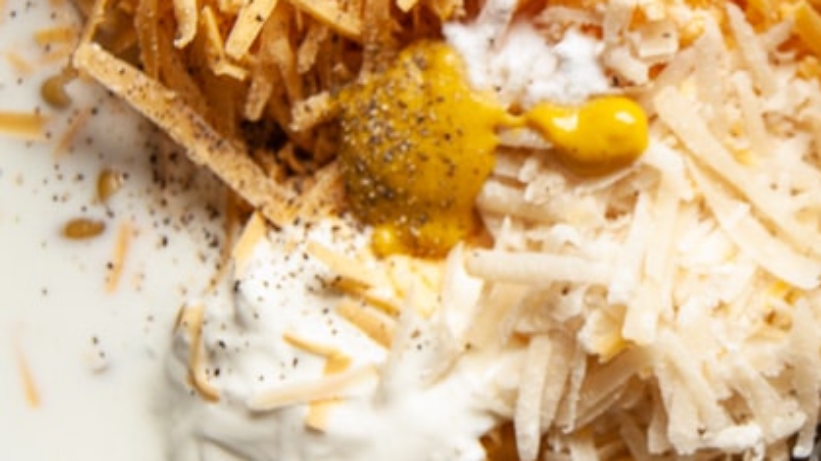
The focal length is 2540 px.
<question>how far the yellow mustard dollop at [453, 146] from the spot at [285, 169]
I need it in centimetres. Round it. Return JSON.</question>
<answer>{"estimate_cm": 4}</answer>
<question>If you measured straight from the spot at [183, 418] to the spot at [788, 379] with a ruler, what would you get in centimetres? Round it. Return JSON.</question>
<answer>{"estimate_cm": 13}</answer>
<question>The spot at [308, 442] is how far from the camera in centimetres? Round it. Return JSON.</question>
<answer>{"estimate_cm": 53}</answer>
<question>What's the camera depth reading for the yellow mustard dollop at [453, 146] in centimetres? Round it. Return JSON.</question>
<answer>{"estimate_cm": 53}</answer>
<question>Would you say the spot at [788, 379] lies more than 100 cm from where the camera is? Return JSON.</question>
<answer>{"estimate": false}</answer>
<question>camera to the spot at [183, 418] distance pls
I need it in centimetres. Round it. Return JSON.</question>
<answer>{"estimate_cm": 54}</answer>
